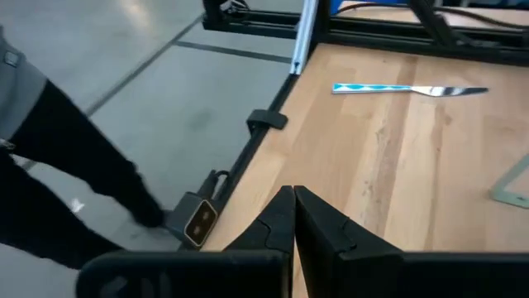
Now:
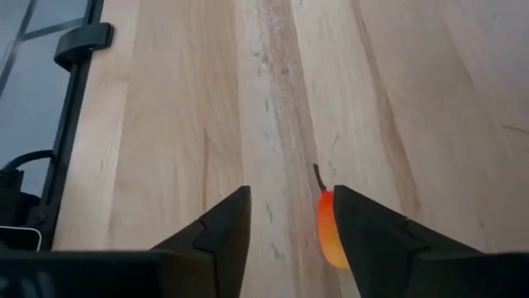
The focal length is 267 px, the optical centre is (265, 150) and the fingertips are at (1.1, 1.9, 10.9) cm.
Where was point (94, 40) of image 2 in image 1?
[274, 123]
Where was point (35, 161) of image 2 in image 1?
[222, 175]
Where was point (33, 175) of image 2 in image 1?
[219, 182]
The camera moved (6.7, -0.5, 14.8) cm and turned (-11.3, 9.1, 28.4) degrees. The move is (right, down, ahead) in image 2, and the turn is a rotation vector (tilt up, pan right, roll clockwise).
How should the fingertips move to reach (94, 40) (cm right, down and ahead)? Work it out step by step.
Match in image 1: (274, 123)
Lens distortion: small
Without the rotation = (274, 123) rotated by (11.3, -9.1, -28.4) degrees = (204, 79)
Disparity in x = 204 − 94 = 110 px
Pixels from centre = 204 − 265 = -61 px
Depth = (focal length × move right − pixels from centre × move ahead) / disparity = (267 × 6.7 − (-61) × 14.8) / 110 = (1788.9 − (-902.8)) / 110 = 2691.7 / 110 = 24.5 cm
Right of the camera ≈ -15.9 cm
Down from the camera ≈ -10.2 cm
From the fingertips = (right, down, depth) − fingertips = (-15.9, -10.2, 24.5) − (1.1, 1.9, 10.9) = (-17.0, -12.1, 13.6) cm
If I closed now, would that point be between the fingertips? no
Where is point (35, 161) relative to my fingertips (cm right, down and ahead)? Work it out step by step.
Match in image 1: (222, 175)
Lens distortion: small
Without the rotation = (222, 175) rotated by (11.3, -9.1, -28.4) degrees = (184, 153)
Disparity in x = 184 − 35 = 149 px
Pixels from centre = 184 − 265 = -81 px
Depth = (focal length × move right − pixels from centre × move ahead) / disparity = (267 × 6.7 − (-81) × 14.8) / 149 = (1788.9 − (-1198.8)) / 149 = 2987.7 / 149 = 20.1 cm
Right of the camera ≈ -17.5 cm
Down from the camera ≈ 0.9 cm
From the fingertips = (right, down, depth) − fingertips = (-17.5, 0.9, 20.1) − (1.1, 1.9, 10.9) = (-18.6, -1.0, 9.2) cm
If I closed now, would that point be between the fingertips? no
